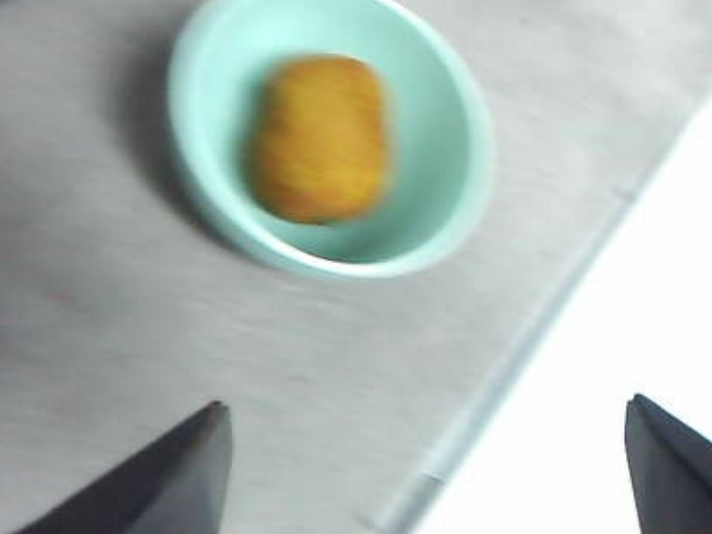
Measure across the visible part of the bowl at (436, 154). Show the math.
Actual span ≈ 12.6 cm
Edge pixels: (170, 125), (489, 125)
Span in the image = 489 − 170 = 319 px
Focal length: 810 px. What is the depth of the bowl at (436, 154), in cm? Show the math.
Depth = focal length × actual span ÷ span in the image = 810 × 12.6 ÷ 319 = 32.0 cm
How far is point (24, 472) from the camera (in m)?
0.259
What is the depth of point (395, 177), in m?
0.342
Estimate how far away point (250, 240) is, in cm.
28.3
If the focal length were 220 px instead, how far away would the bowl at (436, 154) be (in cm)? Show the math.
Depth = focal length × actual span ÷ span in the image = 220 × 12.6 ÷ 319 = 8.7 cm
